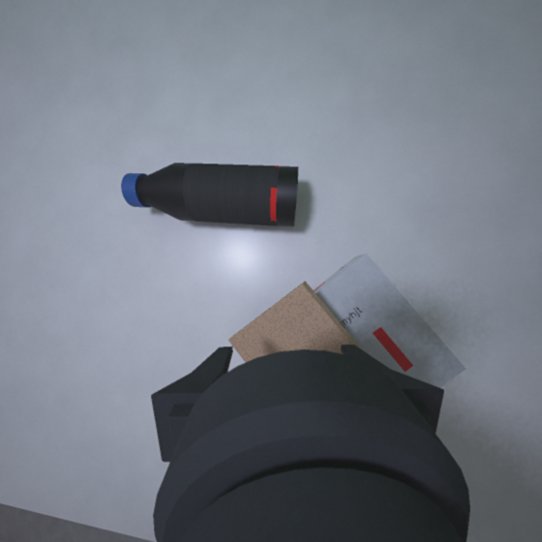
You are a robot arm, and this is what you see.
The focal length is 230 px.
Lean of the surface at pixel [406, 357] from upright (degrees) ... 90
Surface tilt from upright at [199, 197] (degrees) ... 63
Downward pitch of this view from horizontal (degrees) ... 84
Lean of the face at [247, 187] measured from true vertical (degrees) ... 86
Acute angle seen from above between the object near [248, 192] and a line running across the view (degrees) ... 5
